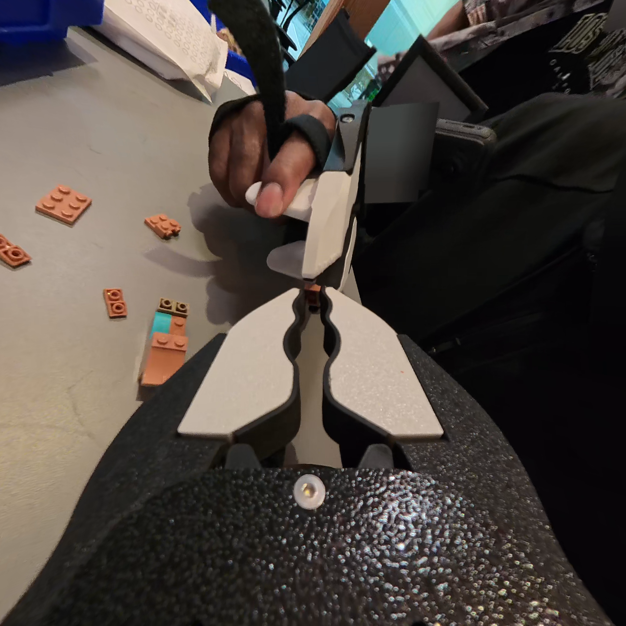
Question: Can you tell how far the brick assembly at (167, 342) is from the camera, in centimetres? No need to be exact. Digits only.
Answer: 13

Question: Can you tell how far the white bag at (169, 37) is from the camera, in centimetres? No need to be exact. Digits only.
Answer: 28

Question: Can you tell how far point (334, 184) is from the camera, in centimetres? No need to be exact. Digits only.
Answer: 13

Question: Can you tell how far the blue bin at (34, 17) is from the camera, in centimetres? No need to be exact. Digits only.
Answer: 17

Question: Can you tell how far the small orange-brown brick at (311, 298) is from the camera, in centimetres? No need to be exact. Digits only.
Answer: 14

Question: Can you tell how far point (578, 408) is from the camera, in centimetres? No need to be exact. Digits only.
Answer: 19

